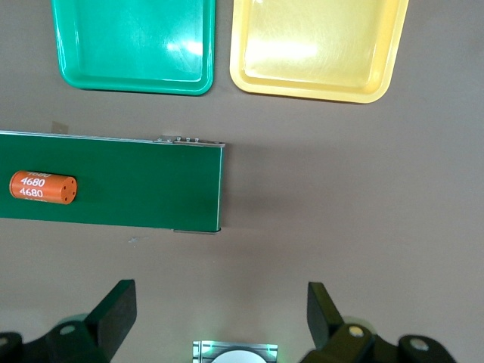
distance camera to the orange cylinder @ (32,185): 46.4 cm
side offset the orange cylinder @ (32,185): 32.4 cm to the left
